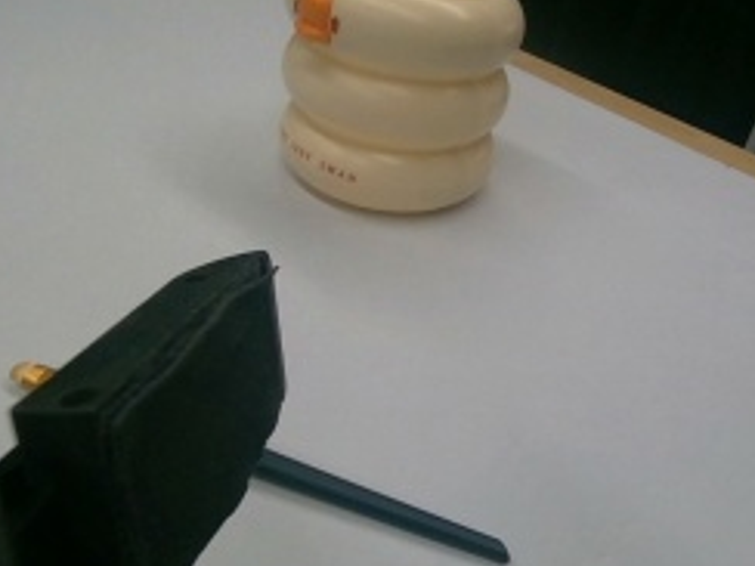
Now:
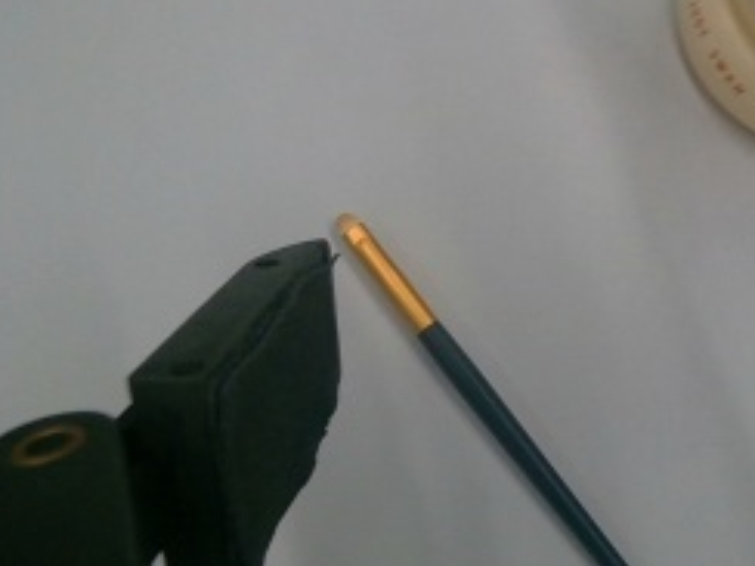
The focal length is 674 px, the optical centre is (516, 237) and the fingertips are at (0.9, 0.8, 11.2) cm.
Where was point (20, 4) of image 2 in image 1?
out of view
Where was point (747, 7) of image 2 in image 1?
[327, 121]
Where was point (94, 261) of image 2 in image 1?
out of view
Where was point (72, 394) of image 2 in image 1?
out of view
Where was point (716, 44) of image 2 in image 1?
[320, 158]
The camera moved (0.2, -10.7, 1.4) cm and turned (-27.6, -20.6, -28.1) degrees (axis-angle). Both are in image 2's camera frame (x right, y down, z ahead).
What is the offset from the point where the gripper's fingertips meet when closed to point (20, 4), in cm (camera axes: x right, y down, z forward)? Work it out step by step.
Match in image 1: out of view, so can't triangulate
Depth ≈ 18.8 cm
Right of the camera ≈ -14.0 cm
Down from the camera ≈ -6.6 cm
Offset = (right, down, depth) − fingertips = (-14.0, -6.6, 18.8) − (0.9, 0.8, 11.2) = (-14.9, -7.4, 7.6) cm
Would closing now pinch that exact spot? no
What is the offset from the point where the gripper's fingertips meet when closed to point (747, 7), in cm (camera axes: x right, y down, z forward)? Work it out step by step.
Match in image 1: (327, 121)
Lens distortion: small
Without the rotation = (327, 121) rotated by (27.6, 20.6, 28.1) degrees = (742, -296)
Parallax in y = -296 − 7 = -303 px
Pixels from centre = -296 − 237 = -533 px
Depth = (focal length × move down − pixels from centre × move ahead) / parallax = (674 × (-10.7) − (-533) × 1.4) / (-303) = (-7211.8 − (-746.2)) / (-303) = -6465.6 / (-303) = 21.3 cm
Right of the camera = (x − centre x) × depth / focal length = (747 − 516) × 21.3 / 674 = 7.3 cm
Down from the camera = (y − centre y) × depth / focal length = (7 − 237) × 21.3 / 674 = -7.3 cm
Offset = (right, down, depth) − fingertips = (7.3, -7.3, 21.3) − (0.9, 0.8, 11.2) = (6.4, -8.1, 10.1) cm
Would closing now pinch that exact spot? no
